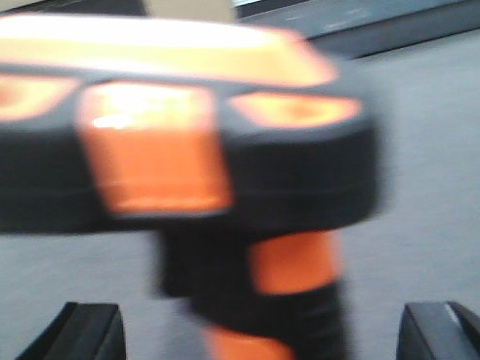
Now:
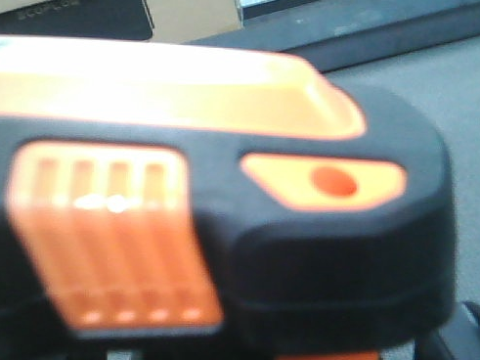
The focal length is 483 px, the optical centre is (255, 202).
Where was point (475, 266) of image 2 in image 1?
[445, 235]
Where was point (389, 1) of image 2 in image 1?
[376, 0]
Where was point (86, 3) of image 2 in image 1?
[87, 0]
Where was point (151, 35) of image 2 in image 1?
hidden
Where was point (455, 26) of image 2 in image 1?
[438, 24]
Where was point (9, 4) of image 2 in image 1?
[12, 1]
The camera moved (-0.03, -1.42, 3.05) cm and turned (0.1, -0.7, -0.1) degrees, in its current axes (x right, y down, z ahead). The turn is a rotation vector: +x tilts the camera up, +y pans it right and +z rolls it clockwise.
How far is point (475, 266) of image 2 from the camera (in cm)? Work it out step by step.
In image 1: (445, 235)
Lens distortion: small
Corrected for the turn = (445, 235) rotated by (-0.1, 0.7, 0.1) degrees = (452, 236)
Shift in y = 236 - 266 = -30 px
Pixels from centre = 236 - 202 = 34 px
Depth = (focal length * move down - pixels from centre * move ahead) / shift = (483 * (-1.42) - 34 * 3.05) / (-30) = (-685.86 - 103.7) / (-30) = -789.56 / (-30) = 26.3 cm
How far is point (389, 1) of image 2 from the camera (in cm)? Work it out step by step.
In image 1: (376, 0)
Lens distortion: small
Corrected for the turn = (376, 0) rotated by (-0.1, 0.7, 0.1) degrees = (383, 1)
Shift in x = 383 - 389 = -6 px, too small to triangulate
Depth ~ 60.0 cm
